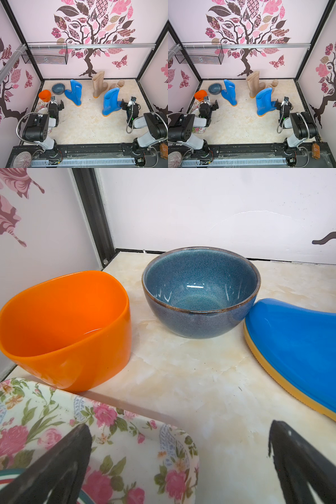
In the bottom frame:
The sideways correction needed to align the end effector with the flowered tray at 22,430 is 6 inches left.
The remaining forward travel before the fingers are even with the flowered tray at 22,430 is 2 inches.
